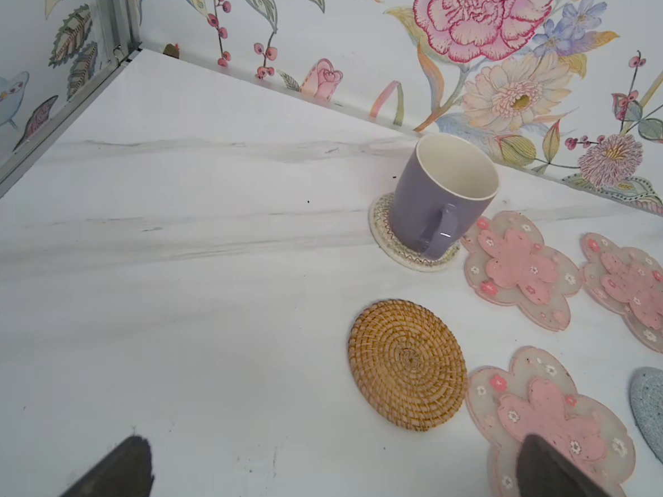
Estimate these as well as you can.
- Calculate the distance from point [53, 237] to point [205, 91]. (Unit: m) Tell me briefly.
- They're about 0.250 meters apart.
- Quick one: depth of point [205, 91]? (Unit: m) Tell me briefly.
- 0.477 meters.
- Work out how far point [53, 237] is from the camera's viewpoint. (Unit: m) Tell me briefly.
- Maybe 0.316 meters.
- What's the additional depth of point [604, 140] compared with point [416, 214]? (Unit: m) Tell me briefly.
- About 0.196 meters.
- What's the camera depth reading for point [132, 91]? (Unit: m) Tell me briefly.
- Around 0.443 meters.
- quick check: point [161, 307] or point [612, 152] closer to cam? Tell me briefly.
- The nearer one is point [161, 307].
